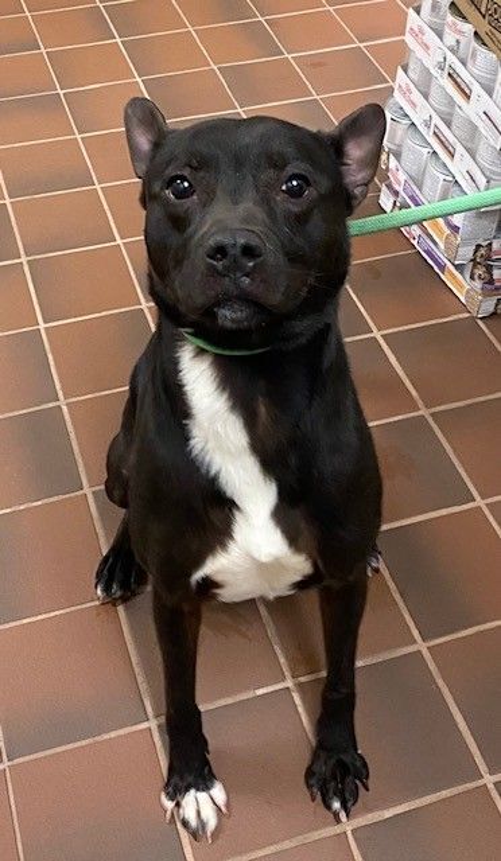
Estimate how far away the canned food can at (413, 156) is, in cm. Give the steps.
Opposite edges: (411, 124), (420, 188)
True span: about 16.4 cm
Span in the image = sqrt((420 - 411)^2 + (188 - 124)^2) = 65 px
Focal length: about 970 px
Depth = focal length * true span / span in the image = 970 * 16.4 / 65 = 244.7 cm
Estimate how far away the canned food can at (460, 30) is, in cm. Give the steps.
Opposite edges: (453, 2), (464, 65)
True span: about 14.7 cm
Span in the image = sqrt((464 - 453)^2 + (65 - 2)^2) = 64 px
Depth = focal length * true span / span in the image = 970 * 14.7 / 64 = 222.8 cm
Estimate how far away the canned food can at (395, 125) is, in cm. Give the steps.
Opposite edges: (394, 98), (392, 152)
True span: about 14.5 cm
Span in the image = sqrt((394 - 392)^2 + (152 - 98)^2) = 54 px
Depth = focal length * true span / span in the image = 970 * 14.5 / 54 = 260.5 cm
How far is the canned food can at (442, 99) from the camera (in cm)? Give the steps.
Opposite edges: (433, 77), (449, 126)
True span: about 12.6 cm
Span in the image = sqrt((449 - 433)^2 + (126 - 77)^2) = 52 px
Depth = focal length * true span / span in the image = 970 * 12.6 / 52 = 235.0 cm
